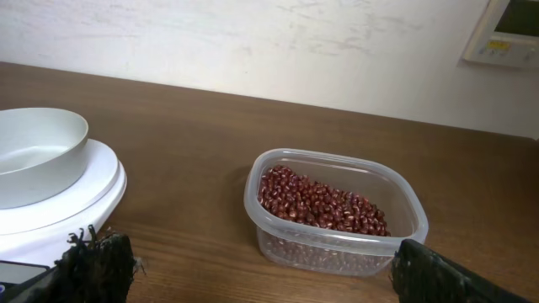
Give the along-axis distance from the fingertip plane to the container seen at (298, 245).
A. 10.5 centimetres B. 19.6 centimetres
A.
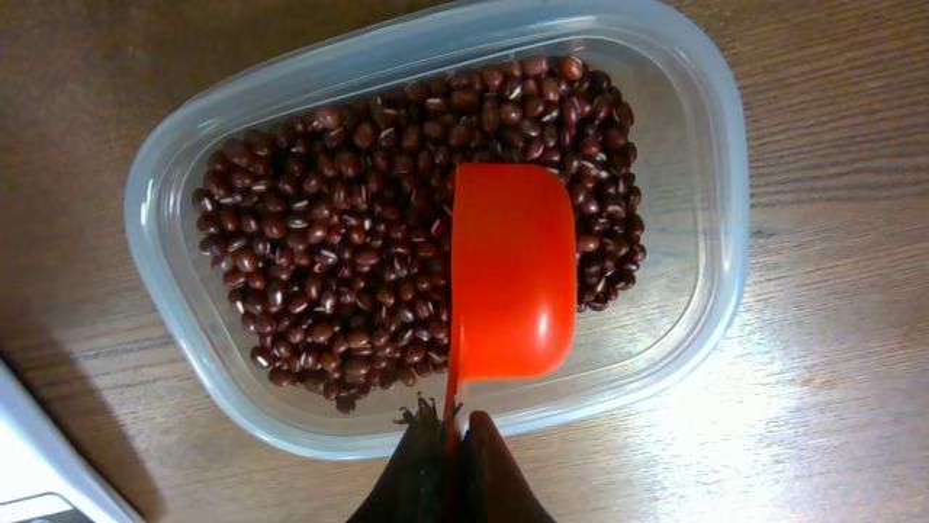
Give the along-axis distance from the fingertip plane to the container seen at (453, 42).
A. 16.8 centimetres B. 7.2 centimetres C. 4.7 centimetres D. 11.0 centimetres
C.
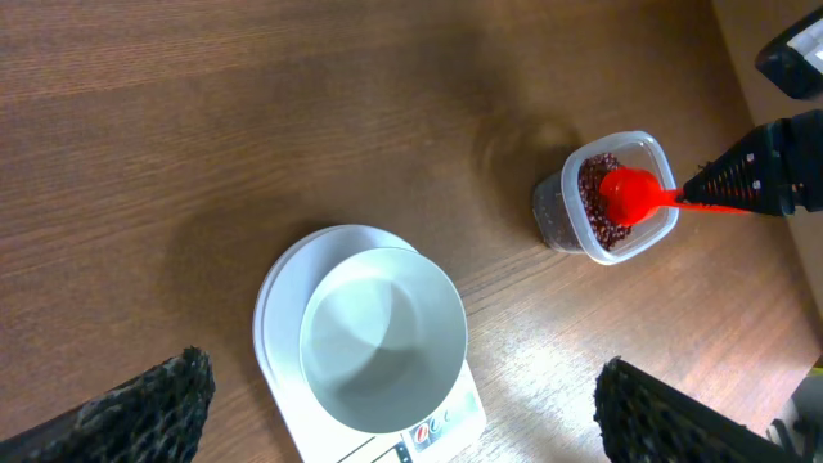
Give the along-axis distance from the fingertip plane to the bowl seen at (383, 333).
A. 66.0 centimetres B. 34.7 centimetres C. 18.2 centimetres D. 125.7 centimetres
C.
